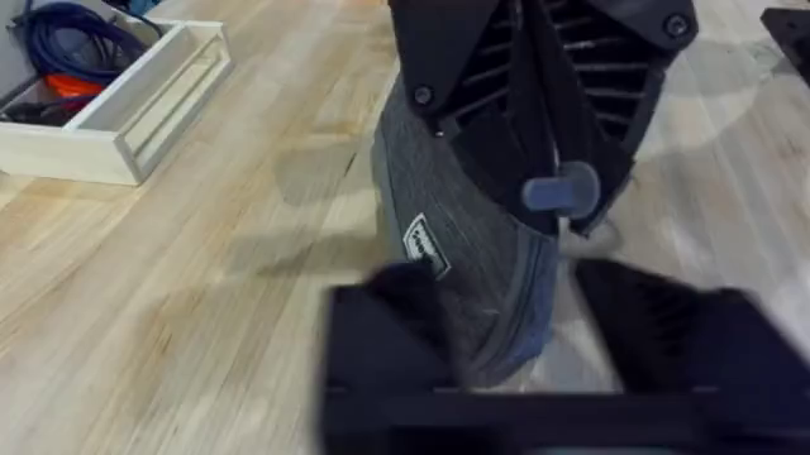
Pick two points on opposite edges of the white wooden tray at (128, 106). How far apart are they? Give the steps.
Physical span ≈ 19.5 cm
Opposite edges: (36, 175), (227, 47)
Apparent span = sqrt((227 - 36)^2 + (175 - 47)^2) = 230 px
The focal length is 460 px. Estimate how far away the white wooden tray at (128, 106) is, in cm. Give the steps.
Distance from the camera = focal length * physical span / apparent span = 460 * 19.5 / 230 = 39.0 cm
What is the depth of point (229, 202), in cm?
32.4
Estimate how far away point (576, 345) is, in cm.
24.7
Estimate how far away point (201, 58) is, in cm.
43.0
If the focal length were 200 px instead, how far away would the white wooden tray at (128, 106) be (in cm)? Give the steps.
Distance from the camera = focal length * physical span / apparent span = 200 * 19.5 / 230 = 17.0 cm
